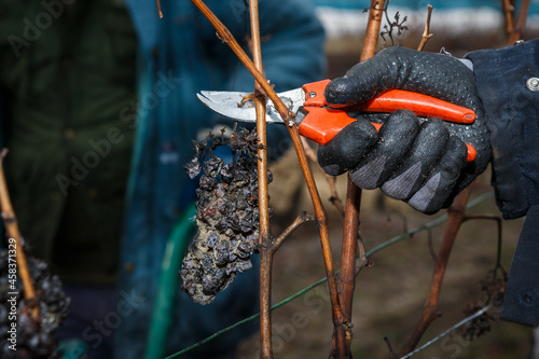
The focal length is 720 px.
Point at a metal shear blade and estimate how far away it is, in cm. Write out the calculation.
Pixel: (248, 107)
Opposite edges: (201, 101), (302, 105)
Apparent span = sqrt((302 - 201)^2 + (105 - 101)^2) = 101 px
Actual span: about 7.5 cm
Distance from the camera = focal length * actual span / apparent span = 720 * 7.5 / 101 = 53.5 cm
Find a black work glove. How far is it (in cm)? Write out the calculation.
Pixel: (406, 135)
Opposite edges: (355, 66), (458, 191)
Apparent span = sqrt((458 - 355)^2 + (191 - 66)^2) = 162 px
Actual span: about 11.7 cm
Distance from the camera = focal length * actual span / apparent span = 720 * 11.7 / 162 = 52.0 cm
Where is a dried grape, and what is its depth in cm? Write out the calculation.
Pixel: (223, 218)
Opposite edges: (208, 302), (243, 129)
Apparent span = sqrt((243 - 208)^2 + (302 - 129)^2) = 177 px
Actual span: about 12.3 cm
Distance from the camera = focal length * actual span / apparent span = 720 * 12.3 / 177 = 50.0 cm
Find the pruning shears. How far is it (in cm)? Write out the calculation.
Pixel: (332, 116)
Opposite edges: (196, 95), (474, 114)
Apparent span = sqrt((474 - 196)^2 + (114 - 95)^2) = 279 px
Actual span: about 20.8 cm
Distance from the camera = focal length * actual span / apparent span = 720 * 20.8 / 279 = 53.7 cm
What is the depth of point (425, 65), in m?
0.543
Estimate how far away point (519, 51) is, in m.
0.565
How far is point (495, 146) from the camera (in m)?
0.565
